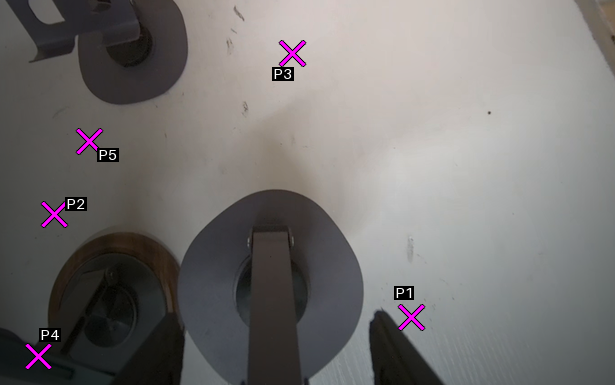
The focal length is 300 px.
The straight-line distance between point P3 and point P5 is 0.158 m.
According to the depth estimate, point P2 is 0.196 m from the camera.
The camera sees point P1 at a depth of 0.212 m.
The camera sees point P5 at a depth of 0.198 m.
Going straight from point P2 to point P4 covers 0.140 m.
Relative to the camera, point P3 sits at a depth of 0.210 m.
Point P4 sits 0.095 m from the camera.
